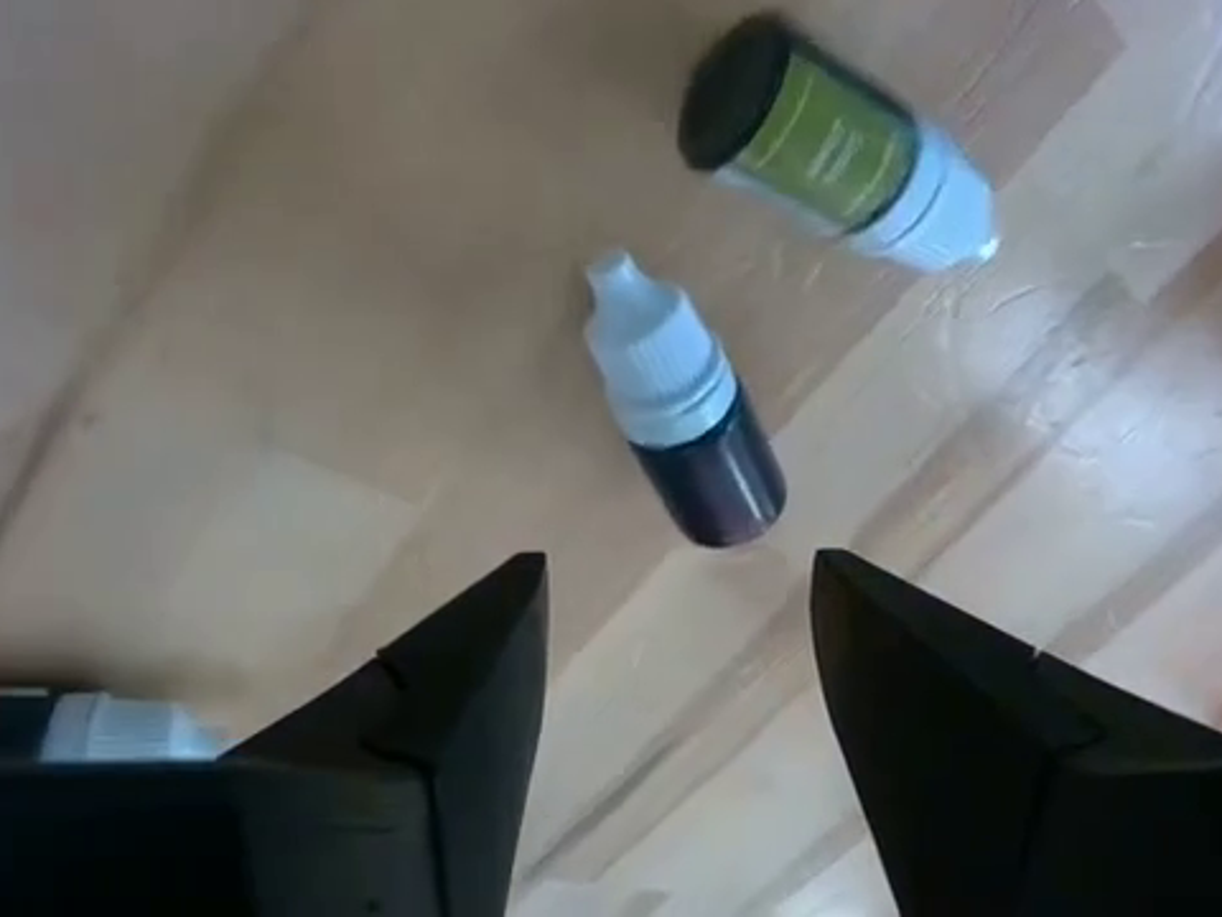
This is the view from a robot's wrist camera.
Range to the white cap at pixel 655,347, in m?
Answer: Its depth is about 0.107 m.
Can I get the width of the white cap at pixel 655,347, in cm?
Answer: Probably around 1.5 cm.
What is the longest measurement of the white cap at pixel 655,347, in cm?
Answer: Looks like 2.7 cm.
